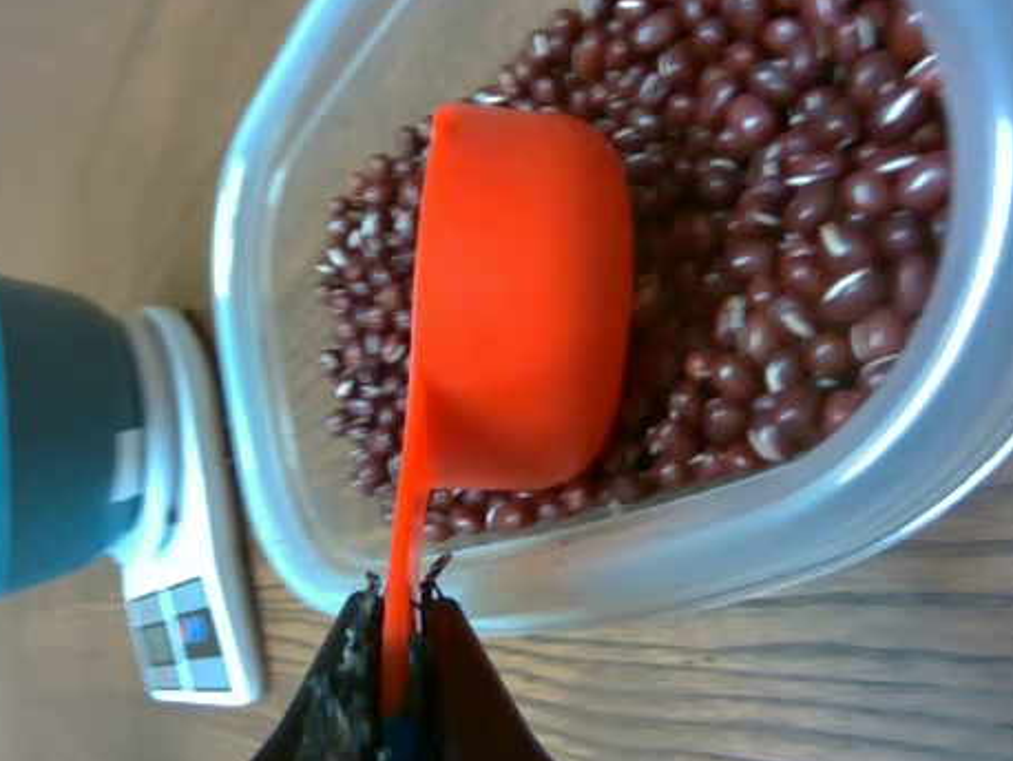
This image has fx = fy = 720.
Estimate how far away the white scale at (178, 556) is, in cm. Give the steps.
Real span ~ 20.6 cm
Edge pixels: (137, 312), (202, 703)
Span in pixels = sqrt((202 - 137)**2 + (703 - 312)**2) = 396 px
Depth = focal length * real span / span in pixels = 720 * 20.6 / 396 = 37.5 cm
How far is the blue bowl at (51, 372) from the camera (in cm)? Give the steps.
Real span ~ 13.9 cm
Edge pixels: (45, 286), (64, 573)
Span in pixels = sqrt((64 - 45)**2 + (573 - 286)**2) = 288 px
Depth = focal length * real span / span in pixels = 720 * 13.9 / 288 = 34.8 cm
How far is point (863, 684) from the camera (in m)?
0.130
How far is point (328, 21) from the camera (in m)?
0.137
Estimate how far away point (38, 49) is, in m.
0.497
